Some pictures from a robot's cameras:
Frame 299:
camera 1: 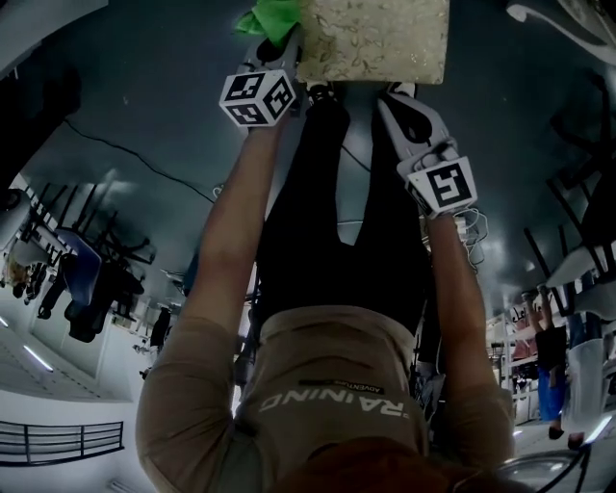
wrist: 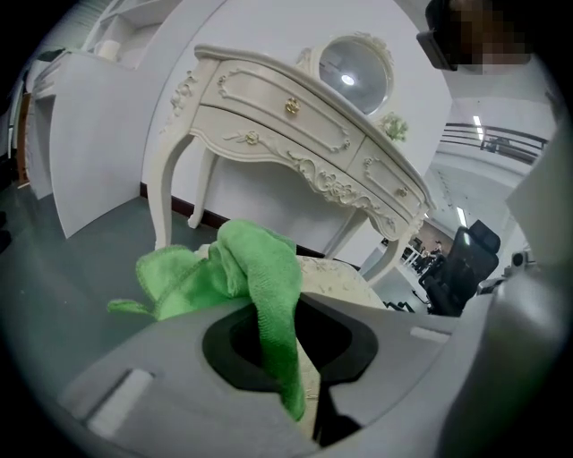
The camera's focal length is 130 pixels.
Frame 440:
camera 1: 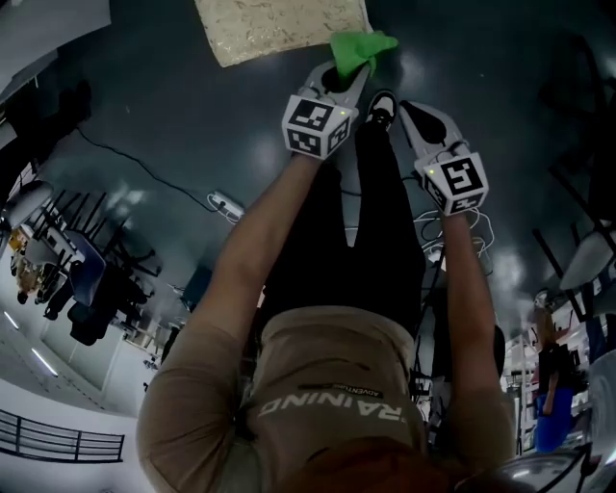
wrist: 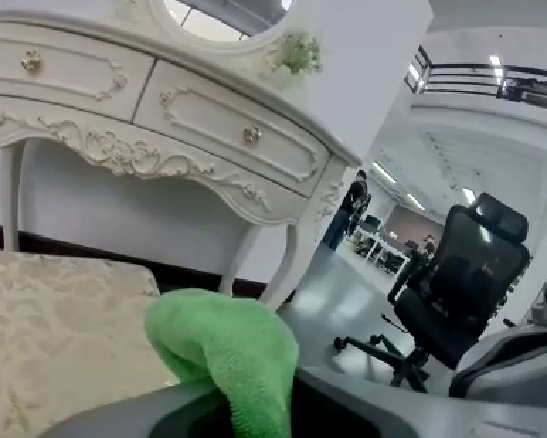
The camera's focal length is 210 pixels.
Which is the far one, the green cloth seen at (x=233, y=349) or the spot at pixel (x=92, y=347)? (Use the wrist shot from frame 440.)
the spot at pixel (x=92, y=347)

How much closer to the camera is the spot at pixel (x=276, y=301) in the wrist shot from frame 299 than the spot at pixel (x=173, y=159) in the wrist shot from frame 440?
30.7 centimetres

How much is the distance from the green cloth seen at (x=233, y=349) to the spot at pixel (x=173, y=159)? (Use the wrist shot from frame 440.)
roughly 39.1 centimetres

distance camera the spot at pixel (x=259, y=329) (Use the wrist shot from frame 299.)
roughly 7.4 centimetres

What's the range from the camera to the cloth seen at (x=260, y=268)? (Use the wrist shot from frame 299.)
roughly 8.6 centimetres

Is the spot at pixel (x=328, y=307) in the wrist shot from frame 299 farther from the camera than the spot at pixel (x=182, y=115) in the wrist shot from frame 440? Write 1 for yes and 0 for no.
0

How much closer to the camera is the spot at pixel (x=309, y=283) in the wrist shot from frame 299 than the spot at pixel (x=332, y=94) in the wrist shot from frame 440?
71.9 centimetres

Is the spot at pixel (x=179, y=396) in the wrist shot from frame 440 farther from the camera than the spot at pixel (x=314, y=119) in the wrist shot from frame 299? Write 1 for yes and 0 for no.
0

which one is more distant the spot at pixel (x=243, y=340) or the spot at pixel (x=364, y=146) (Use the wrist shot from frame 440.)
the spot at pixel (x=364, y=146)

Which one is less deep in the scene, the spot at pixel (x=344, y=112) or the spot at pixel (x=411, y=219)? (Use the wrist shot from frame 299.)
the spot at pixel (x=344, y=112)

